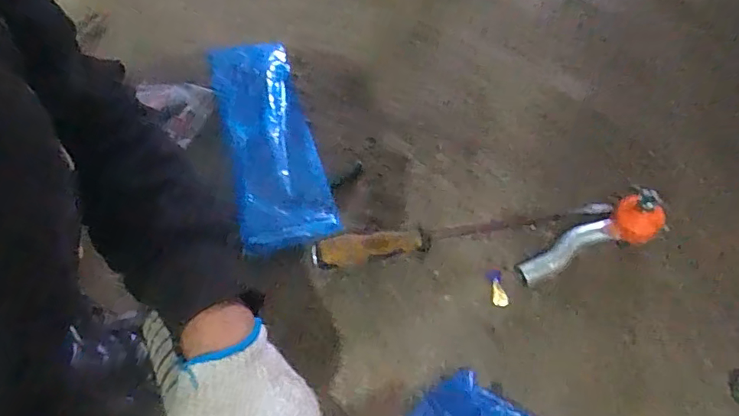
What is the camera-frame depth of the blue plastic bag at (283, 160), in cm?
61.2
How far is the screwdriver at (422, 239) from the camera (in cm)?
50.9
